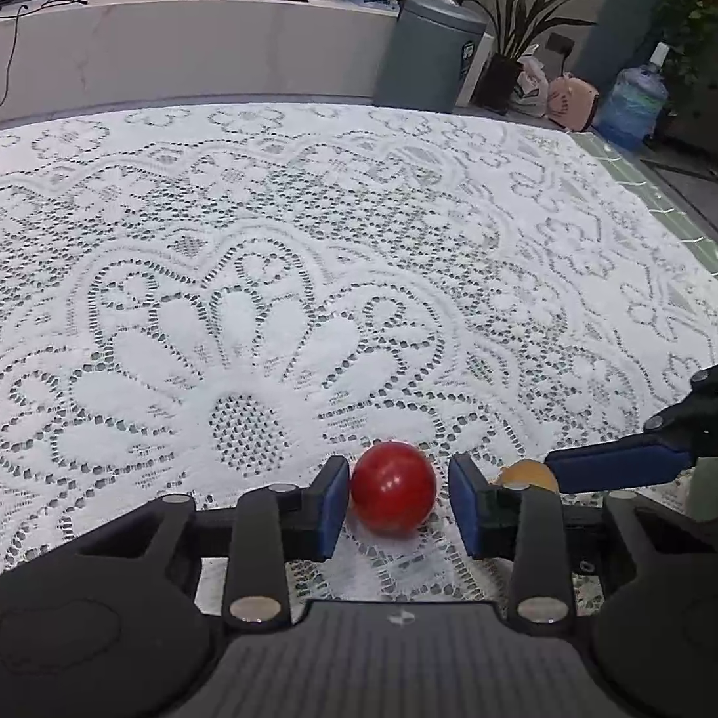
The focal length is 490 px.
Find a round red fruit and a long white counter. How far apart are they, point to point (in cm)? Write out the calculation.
Round red fruit: pixel (394, 495), depth ≈ 15.4 cm
Long white counter: pixel (136, 44), depth ≈ 97.2 cm
Difference across the image ≈ 110.4 cm
Depth difference = 97.2 - 15.4 = 81.8 cm
Distance = √(difference across the image² + depth difference²) = √(110.4² + 81.8²) = 137.4 cm
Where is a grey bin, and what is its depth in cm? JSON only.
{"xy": [432, 54], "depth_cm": 120.0}
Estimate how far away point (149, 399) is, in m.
0.171
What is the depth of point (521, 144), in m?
0.451
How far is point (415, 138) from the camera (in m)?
0.386
